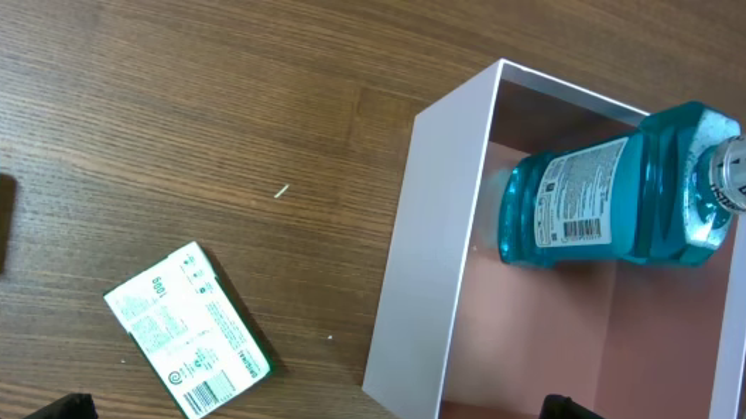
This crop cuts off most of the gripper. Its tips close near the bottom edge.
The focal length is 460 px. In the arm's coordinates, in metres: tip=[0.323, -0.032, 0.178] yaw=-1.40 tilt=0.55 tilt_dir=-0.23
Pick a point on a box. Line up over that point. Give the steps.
Box: pixel (618, 336)
Spot straight below the gripper: (246, 327)
Offset right in the picture ≈ 0.276 m
Offset up in the picture ≈ -0.013 m
Picture right, in the arm's axes = (cos(yaw), sin(yaw)) = (cos(-1.40), sin(-1.40)) = (0.170, -0.985)
Picture up, in the arm's axes = (-sin(yaw), cos(yaw)) = (0.985, 0.170)
Move = offset right × picture right + offset up × picture up = 0.276 × (0.170, -0.985) + (-0.013) × (0.985, 0.170) = (0.034, -0.274) m
Target = tip + move = (0.323, -0.032) + (0.034, -0.274) = (0.357, -0.306) m
Length of the move = √(0.034² + (-0.274)²) = 0.276 m
Already lined up (within 0.02 m)? 0.276 ≥ 0.02, so no
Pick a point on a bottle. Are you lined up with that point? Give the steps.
Bottle: pixel (633, 198)
Spot straight below the gripper: (246, 327)
Offset right in the picture ≈ 0.179 m
Offset up in the picture ≈ 0.070 m
Picture right, in the arm's axes = (cos(yaw), sin(yaw)) = (cos(-1.40), sin(-1.40)) = (0.170, -0.985)
Picture up, in the arm's axes = (-sin(yaw), cos(yaw)) = (0.985, 0.170)
Move = offset right × picture right + offset up × picture up = 0.179 × (0.170, -0.985) + 0.070 × (0.985, 0.170) = (0.099, -0.164) m
Target = tip + move = (0.323, -0.032) + (0.099, -0.164) = (0.422, -0.196) m
Length of the move = √(0.099² + (-0.164)²) = 0.192 m
Lined up (within 0.02 m)? 0.192 ≥ 0.02, so no
